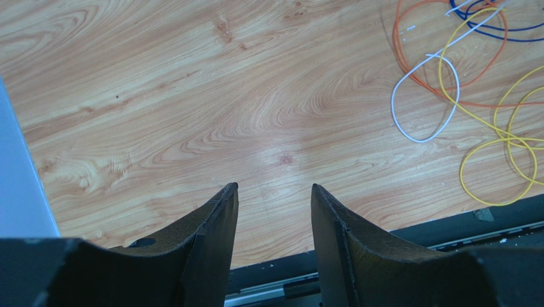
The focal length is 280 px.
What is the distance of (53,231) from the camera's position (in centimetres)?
39.9

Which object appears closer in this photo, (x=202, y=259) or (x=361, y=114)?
(x=202, y=259)

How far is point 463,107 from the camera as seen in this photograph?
0.294 meters

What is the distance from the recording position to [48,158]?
38.4 cm

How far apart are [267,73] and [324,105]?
77mm

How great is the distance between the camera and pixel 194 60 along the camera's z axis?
1.100ft

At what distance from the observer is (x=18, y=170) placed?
0.384 metres

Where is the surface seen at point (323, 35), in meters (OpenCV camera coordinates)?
(0.053, -0.135, 0.309)

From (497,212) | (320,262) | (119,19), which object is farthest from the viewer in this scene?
(119,19)

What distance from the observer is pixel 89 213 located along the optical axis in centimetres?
38.3

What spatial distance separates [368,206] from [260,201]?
13.0 centimetres

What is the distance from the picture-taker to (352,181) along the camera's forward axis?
1.055 feet

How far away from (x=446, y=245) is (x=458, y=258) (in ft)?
1.158

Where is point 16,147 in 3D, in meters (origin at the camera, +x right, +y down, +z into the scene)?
(-0.368, -0.012, 0.386)

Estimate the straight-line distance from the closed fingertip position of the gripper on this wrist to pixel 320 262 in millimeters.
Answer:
49

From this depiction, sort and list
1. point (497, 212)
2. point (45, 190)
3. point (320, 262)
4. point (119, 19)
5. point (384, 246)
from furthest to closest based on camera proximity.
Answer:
1. point (45, 190)
2. point (119, 19)
3. point (497, 212)
4. point (320, 262)
5. point (384, 246)

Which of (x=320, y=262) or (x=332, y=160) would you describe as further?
(x=332, y=160)

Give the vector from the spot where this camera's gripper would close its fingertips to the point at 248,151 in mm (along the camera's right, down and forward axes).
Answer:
(-33, -24, 188)

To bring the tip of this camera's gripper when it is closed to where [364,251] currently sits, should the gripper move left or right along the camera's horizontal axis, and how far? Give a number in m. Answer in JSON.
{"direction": "right", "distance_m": 0.021}

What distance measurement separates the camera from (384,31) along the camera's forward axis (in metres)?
0.298

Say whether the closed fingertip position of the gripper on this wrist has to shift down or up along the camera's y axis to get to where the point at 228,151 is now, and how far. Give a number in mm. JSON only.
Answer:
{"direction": "up", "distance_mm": 24}

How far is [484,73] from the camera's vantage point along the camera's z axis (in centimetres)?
28.7

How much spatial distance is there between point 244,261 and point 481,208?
29.0 centimetres

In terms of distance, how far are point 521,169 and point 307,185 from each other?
230 millimetres

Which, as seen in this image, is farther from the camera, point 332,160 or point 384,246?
point 332,160

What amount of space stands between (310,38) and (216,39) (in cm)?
11.2

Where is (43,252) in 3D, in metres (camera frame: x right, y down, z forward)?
(-0.027, 0.011, 0.032)
